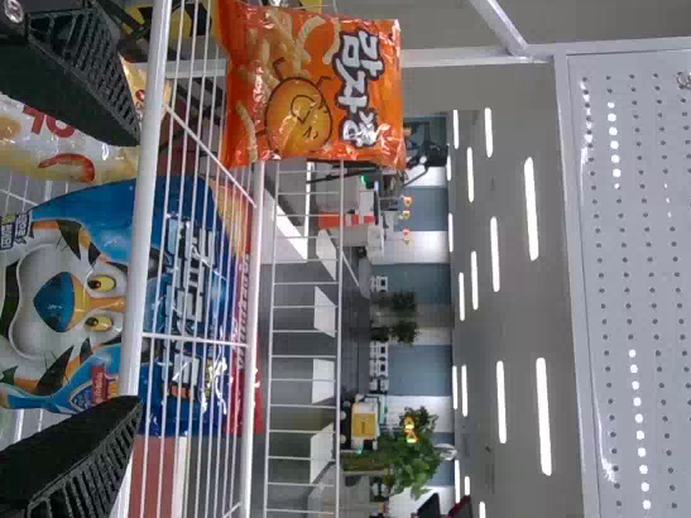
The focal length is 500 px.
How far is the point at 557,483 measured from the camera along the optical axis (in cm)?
488.2

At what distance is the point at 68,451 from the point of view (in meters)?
0.118

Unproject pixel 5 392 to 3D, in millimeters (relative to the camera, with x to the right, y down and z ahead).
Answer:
(-319, 125, 456)

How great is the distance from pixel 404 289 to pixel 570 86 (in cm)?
842.5

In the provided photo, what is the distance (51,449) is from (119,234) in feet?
1.326

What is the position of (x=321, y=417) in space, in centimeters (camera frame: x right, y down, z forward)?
(-29.6, 195.7, 608.7)

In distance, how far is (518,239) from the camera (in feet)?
19.656

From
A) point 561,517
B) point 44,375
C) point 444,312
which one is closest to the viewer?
point 44,375

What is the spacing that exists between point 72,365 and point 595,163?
578 millimetres

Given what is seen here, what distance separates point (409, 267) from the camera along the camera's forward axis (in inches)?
352.04

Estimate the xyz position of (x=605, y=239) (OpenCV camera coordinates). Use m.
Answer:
(0.279, -0.021, 0.535)

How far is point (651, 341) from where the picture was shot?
51.1 cm

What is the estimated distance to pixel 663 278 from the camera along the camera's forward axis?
52.2 centimetres

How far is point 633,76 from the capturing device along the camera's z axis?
22.62 inches

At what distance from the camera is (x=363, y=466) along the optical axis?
6.950 meters

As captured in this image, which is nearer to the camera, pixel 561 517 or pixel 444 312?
pixel 561 517

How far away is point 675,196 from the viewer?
53.8 cm

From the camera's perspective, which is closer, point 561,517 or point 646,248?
point 646,248

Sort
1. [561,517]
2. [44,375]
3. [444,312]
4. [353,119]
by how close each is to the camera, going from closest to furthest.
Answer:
[44,375]
[353,119]
[561,517]
[444,312]

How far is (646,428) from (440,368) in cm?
831.2

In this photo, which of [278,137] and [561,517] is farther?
[561,517]

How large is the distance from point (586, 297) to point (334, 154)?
0.309 m

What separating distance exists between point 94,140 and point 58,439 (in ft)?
1.588
